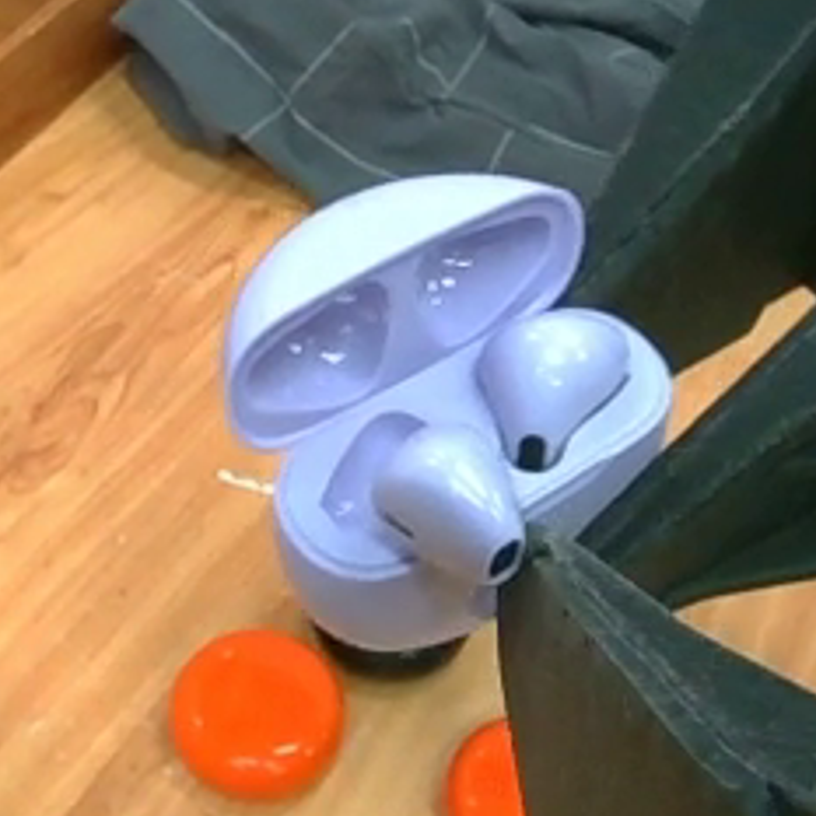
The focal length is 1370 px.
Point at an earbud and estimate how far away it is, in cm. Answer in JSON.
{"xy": [555, 365], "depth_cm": 14.7}
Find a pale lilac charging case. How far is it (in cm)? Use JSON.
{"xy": [362, 323], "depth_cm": 15.2}
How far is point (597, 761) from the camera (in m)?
0.105
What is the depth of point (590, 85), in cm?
53.9
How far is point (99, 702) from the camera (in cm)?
40.0
